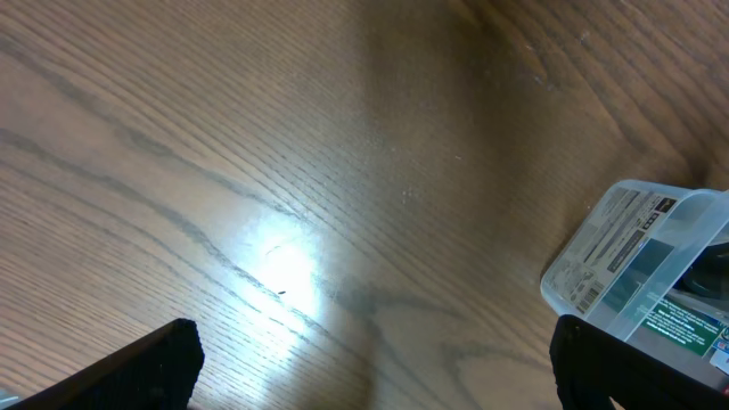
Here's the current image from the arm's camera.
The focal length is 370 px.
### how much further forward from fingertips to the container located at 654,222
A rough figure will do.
About 12cm along the axis.

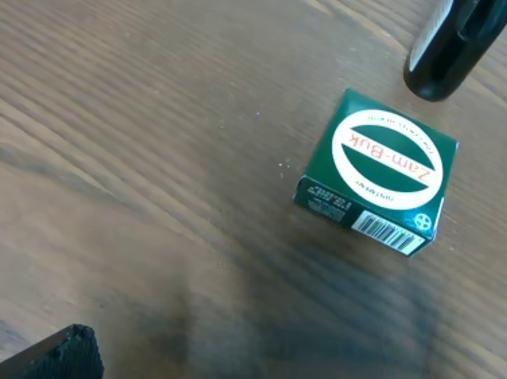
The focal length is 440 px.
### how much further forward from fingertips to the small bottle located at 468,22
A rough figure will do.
About 17cm along the axis.

